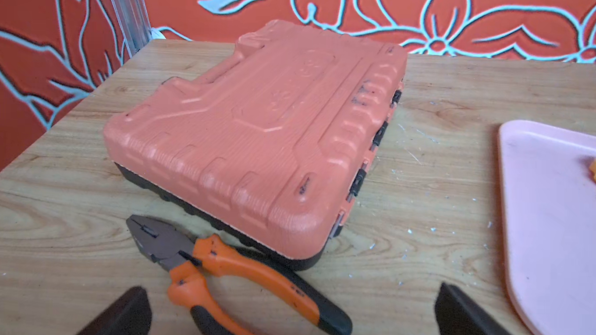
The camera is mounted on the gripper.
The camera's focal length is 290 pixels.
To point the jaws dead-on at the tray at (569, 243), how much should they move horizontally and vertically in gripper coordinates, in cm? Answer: right: 20.4, down: 7.5
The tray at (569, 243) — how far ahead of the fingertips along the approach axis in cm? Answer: 9.4
